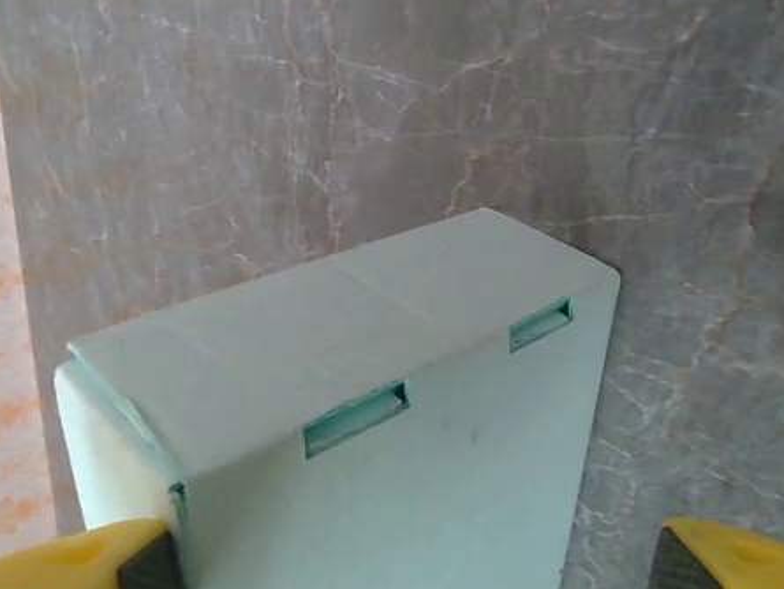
**Aligning with the paper box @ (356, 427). Lateral correction? Vertical correction? (Unit: centimeters)**
0.9cm left; 0.8cm up

**How far forward must the end effector still travel before its fingertips draw level with the paper box? (Unit: centimeters)**
1.7cm

